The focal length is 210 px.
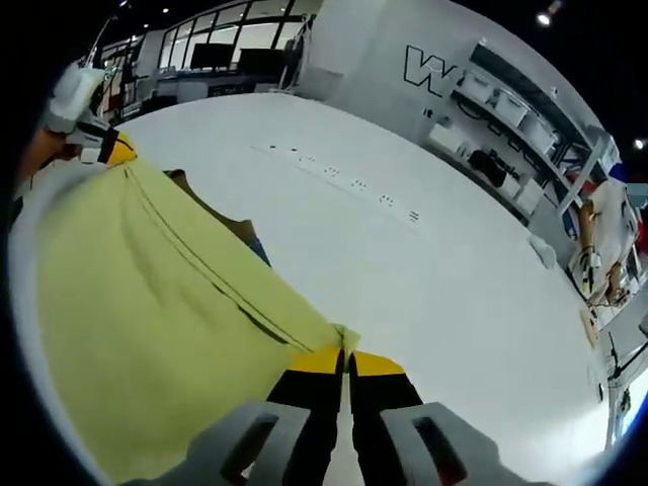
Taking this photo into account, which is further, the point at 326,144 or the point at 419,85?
the point at 419,85

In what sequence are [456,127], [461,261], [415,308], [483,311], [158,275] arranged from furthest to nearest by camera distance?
[456,127]
[461,261]
[483,311]
[415,308]
[158,275]

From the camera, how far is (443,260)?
22.4cm

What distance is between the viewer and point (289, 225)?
18.1 centimetres

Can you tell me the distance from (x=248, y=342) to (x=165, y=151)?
0.294 meters

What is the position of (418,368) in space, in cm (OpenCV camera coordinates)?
(5.8, 8.0, 12.7)

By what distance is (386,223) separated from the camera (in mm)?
232

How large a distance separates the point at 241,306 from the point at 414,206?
0.264 meters

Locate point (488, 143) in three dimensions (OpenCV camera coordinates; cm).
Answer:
(164.1, -119.6, 164.2)

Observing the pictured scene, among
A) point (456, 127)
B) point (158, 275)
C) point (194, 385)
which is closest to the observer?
point (194, 385)

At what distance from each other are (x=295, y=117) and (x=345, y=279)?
46.3cm

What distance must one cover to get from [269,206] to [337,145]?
248mm

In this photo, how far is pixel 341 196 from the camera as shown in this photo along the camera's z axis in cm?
24.0

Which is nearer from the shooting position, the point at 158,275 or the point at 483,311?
the point at 158,275

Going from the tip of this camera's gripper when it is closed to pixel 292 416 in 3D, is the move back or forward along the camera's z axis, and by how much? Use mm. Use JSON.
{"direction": "back", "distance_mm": 75}

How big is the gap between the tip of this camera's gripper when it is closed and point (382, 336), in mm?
23

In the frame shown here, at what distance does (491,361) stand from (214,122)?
22.02 inches

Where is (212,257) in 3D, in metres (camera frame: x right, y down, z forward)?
(-0.082, 0.002, 0.125)

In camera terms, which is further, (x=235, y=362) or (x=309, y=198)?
(x=309, y=198)

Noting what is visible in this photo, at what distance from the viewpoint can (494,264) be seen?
0.890 ft

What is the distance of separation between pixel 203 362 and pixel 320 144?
0.365 meters

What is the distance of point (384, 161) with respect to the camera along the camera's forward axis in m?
0.386

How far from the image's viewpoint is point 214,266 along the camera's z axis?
0.400 feet

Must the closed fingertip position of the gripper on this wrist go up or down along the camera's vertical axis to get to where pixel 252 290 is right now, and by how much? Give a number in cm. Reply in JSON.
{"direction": "up", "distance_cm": 3.3}

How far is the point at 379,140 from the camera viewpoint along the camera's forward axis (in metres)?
0.518

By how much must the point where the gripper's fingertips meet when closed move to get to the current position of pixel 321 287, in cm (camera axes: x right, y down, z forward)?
(-2.2, -3.2, 2.2)

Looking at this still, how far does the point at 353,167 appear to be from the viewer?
0.312m
